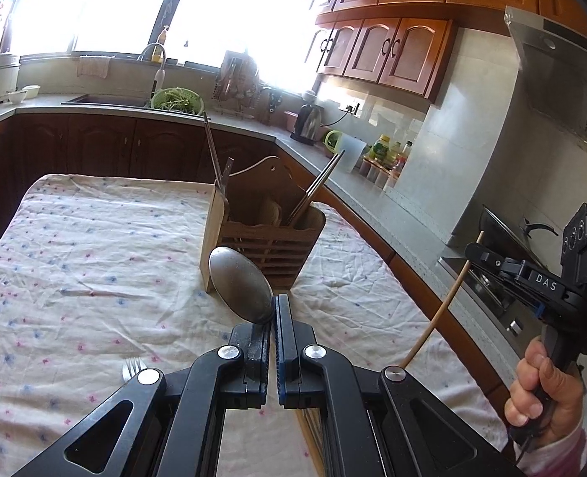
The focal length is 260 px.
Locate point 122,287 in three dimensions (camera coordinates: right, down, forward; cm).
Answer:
(-21.9, 6.4, 27.7)

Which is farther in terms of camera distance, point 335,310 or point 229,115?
point 229,115

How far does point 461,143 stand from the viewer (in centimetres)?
75.5

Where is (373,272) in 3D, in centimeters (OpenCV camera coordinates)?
(17.7, 7.4, 55.3)

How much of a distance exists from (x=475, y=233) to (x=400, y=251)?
475mm

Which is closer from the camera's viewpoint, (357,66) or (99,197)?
(99,197)

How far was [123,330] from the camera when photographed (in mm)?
232

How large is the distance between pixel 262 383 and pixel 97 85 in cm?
183.1

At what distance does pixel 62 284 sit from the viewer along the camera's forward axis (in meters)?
0.226

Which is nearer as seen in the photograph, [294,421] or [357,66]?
[294,421]

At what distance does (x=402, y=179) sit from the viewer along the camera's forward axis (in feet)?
3.286

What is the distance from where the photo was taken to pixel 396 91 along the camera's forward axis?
996 millimetres

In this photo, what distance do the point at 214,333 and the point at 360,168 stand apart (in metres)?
1.159

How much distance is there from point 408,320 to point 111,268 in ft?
1.692

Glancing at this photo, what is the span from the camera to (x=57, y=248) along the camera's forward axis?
0.857 feet

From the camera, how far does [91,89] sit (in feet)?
3.408

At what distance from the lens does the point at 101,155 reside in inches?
36.53
